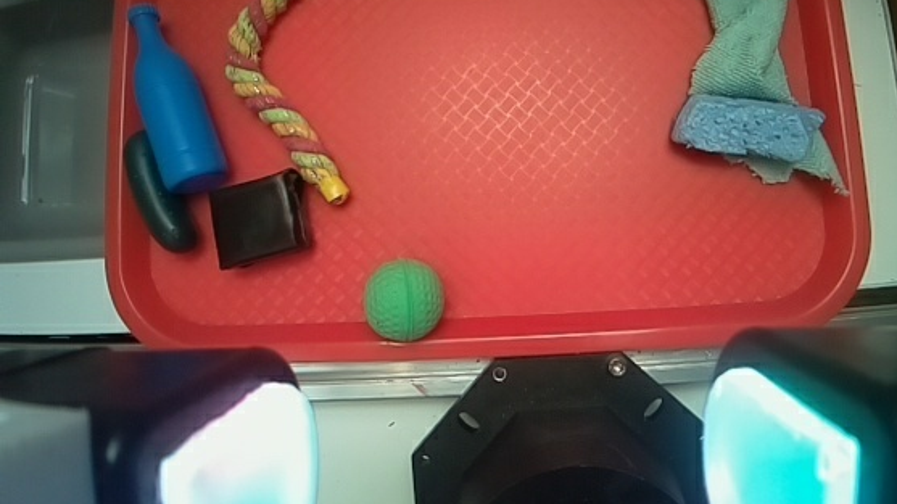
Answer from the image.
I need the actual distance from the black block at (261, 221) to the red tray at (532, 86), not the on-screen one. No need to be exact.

About 7 inches

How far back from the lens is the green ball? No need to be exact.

About 11 inches

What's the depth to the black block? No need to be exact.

About 12 inches

